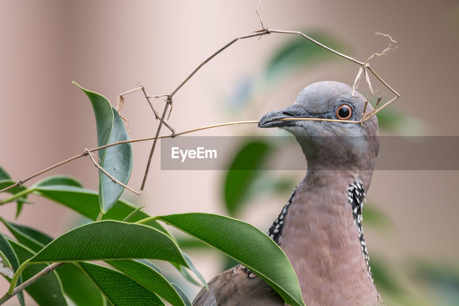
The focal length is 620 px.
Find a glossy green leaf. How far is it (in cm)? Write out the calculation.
Location: (110, 243)
Edge pixels: (30, 260), (175, 242)
Size in the image = √((175 - 30)² + (260 - 242)²) = 146 px
Actual size ≈ 5.8 cm
Depth = focal length · actual size / size in the image = 620 · 5.8 / 146 = 24.6 cm
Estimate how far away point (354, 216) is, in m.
0.343
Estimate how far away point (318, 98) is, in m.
0.348
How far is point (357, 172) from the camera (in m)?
0.357
